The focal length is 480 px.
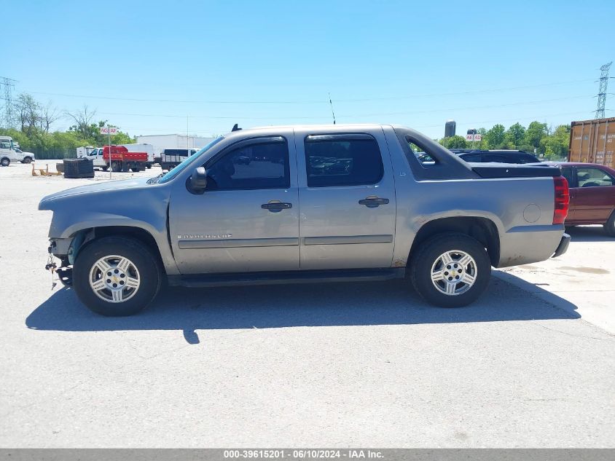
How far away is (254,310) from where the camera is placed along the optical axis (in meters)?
5.24

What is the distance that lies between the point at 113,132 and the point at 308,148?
2466 centimetres

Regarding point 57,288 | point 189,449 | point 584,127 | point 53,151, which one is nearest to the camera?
point 189,449

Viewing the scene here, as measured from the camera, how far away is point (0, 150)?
4810 centimetres

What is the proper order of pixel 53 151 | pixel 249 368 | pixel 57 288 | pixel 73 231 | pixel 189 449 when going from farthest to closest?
pixel 53 151 > pixel 57 288 > pixel 73 231 > pixel 249 368 > pixel 189 449

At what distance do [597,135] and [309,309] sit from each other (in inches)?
630

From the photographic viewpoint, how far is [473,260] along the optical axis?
519 cm

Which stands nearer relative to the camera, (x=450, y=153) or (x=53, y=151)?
(x=450, y=153)

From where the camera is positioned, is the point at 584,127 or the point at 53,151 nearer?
the point at 584,127

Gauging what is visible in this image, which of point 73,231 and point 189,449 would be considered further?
point 73,231

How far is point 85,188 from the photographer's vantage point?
17.1 ft

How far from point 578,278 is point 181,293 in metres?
5.44

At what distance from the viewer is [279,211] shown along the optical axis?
4949mm

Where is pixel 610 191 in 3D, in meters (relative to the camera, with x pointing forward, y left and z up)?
(9.79, -6.23, 0.79)

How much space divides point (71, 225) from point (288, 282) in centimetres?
230

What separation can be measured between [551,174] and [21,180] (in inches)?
1219

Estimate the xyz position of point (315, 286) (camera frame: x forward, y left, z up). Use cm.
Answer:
(618, -11, -73)

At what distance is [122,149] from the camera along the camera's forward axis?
41989mm

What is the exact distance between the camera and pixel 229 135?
5144 mm

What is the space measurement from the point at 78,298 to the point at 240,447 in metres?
3.30

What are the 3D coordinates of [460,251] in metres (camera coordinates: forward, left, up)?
(5.17, -1.66, -0.23)

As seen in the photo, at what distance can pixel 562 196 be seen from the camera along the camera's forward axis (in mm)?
5217

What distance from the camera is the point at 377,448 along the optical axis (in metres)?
2.83
